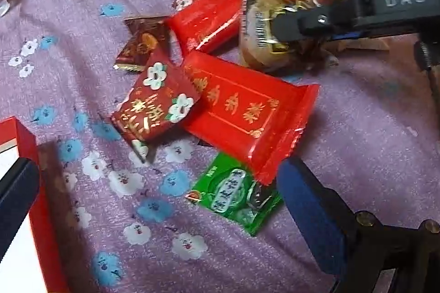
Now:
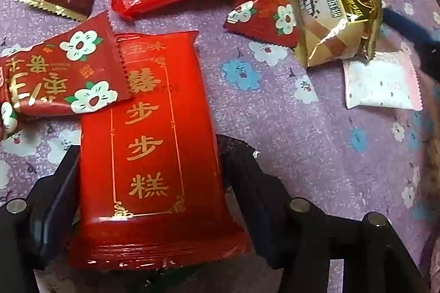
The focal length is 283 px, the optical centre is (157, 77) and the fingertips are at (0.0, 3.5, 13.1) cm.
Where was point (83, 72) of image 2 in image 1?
[167, 94]
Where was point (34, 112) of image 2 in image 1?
[152, 136]
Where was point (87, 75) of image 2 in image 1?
[170, 94]
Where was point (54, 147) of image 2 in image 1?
[169, 152]
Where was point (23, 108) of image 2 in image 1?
[144, 137]
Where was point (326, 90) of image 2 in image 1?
[354, 62]
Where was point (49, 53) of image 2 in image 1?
[141, 94]
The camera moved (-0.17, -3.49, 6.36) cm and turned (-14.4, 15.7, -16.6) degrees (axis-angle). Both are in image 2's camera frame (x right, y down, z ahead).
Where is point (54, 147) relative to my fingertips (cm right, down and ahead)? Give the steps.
In image 1: (169, 152)
Lens distortion: small
Corrected for the turn = (169, 152) rotated by (14.4, -15.7, 16.6) degrees = (80, 70)
Parallax in y = 70 - 147 = -77 px
Pixels from centre = 70 - 77 = -7 px
Depth = (focal length × move down - pixels from centre × move ahead) / parallax = (283 × (-3.49) - (-7) × 6.36) / (-77) = (-987.67 - (-44.52)) / (-77) = -943.15 / (-77) = 12.2 cm
Right of the camera ≈ -4.8 cm
Down from the camera ≈ 3.3 cm
Offset = (right, down, depth) - fingertips = (-4.8, 3.3, 12.2) - (0.0, 3.5, 13.1) = (-4.8, -0.2, -0.9) cm
Would the fingertips close on that exact spot? maybe
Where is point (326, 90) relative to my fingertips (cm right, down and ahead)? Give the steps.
In image 1: (354, 62)
Lens distortion: too large to triangulate
Depth by eye ≈ 16.6 cm
Right of the camera ≈ 11.4 cm
Down from the camera ≈ 0.9 cm
Offset = (right, down, depth) - fingertips = (11.4, 0.9, 16.6) - (0.0, 3.5, 13.1) = (11.4, -2.6, 3.5) cm
Would the fingertips close on that exact spot? no
